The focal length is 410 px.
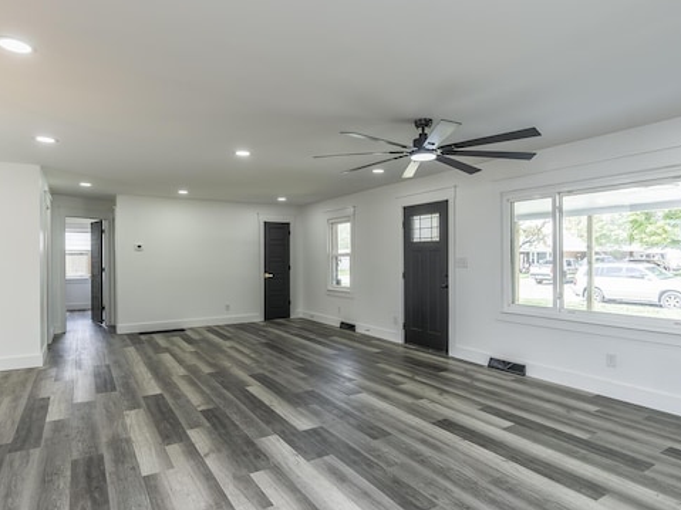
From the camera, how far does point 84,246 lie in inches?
466

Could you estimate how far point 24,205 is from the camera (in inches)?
197

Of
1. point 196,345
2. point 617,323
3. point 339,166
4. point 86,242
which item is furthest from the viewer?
point 86,242

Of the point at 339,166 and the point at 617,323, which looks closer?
the point at 617,323

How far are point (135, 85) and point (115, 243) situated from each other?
544 cm

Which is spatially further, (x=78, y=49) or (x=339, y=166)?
(x=339, y=166)

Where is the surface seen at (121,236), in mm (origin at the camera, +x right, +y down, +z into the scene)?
(-3945, -321, 7421)

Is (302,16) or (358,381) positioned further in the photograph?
(358,381)

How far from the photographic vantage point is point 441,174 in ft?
18.9

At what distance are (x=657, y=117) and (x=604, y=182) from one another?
2.35ft

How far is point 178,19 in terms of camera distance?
204 centimetres

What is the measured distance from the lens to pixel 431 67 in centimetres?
258

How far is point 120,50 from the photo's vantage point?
2.32 m

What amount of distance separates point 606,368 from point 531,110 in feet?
8.55

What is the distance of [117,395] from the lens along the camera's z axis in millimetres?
3992

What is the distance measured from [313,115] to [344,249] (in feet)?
15.7

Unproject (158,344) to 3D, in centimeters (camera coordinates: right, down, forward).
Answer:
(-286, 142, 641)

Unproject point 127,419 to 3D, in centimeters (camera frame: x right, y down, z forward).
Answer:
(-178, 138, 338)

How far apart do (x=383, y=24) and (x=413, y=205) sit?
4.27 metres

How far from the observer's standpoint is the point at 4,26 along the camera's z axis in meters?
2.08

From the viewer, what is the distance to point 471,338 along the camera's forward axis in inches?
210

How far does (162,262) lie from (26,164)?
3.09 m

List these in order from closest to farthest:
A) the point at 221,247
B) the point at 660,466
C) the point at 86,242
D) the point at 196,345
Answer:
the point at 660,466, the point at 196,345, the point at 221,247, the point at 86,242
